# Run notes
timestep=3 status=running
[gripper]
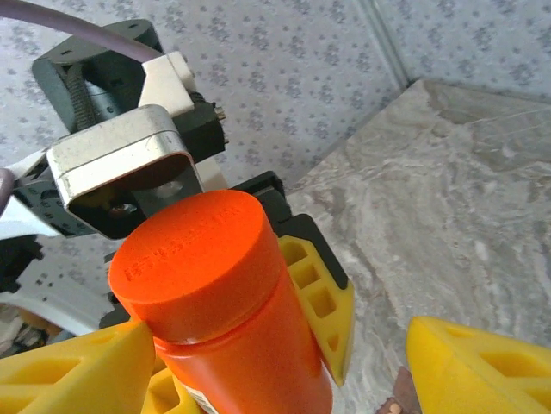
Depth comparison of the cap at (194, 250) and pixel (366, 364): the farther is pixel (366, 364).
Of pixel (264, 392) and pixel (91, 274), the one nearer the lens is pixel (264, 392).
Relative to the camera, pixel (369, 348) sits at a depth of 44.2 centimetres.
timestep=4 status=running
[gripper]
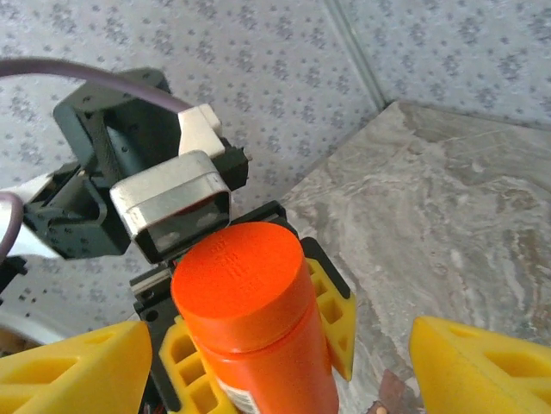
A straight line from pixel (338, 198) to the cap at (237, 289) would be 61.9 centimetres long.
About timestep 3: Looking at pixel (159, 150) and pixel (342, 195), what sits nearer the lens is pixel (159, 150).
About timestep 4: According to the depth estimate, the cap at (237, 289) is 10.9 centimetres from the camera.
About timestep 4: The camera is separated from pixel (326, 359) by 14.6 centimetres.
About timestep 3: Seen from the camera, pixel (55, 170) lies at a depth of 10.3 centimetres.
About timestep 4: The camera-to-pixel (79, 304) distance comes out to 82.4 centimetres.
